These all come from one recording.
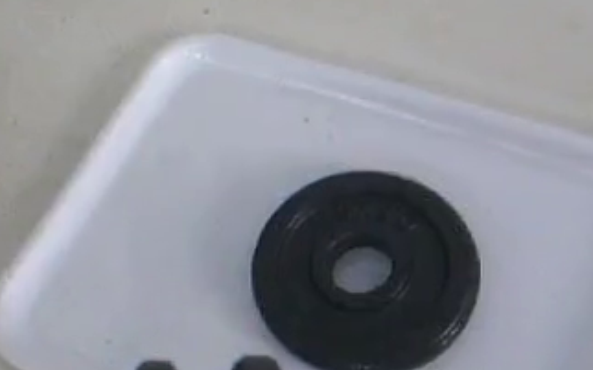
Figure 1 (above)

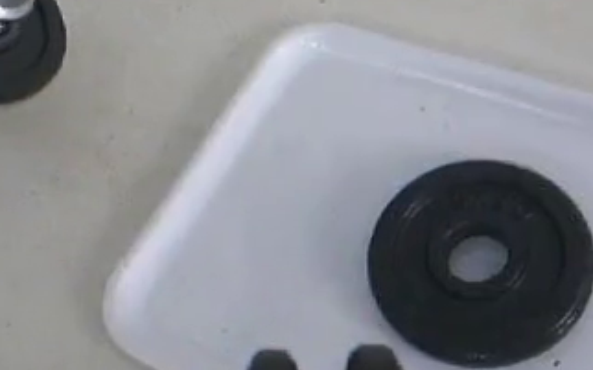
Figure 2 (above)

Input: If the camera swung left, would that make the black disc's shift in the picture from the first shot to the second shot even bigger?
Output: yes
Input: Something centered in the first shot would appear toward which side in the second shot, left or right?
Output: right
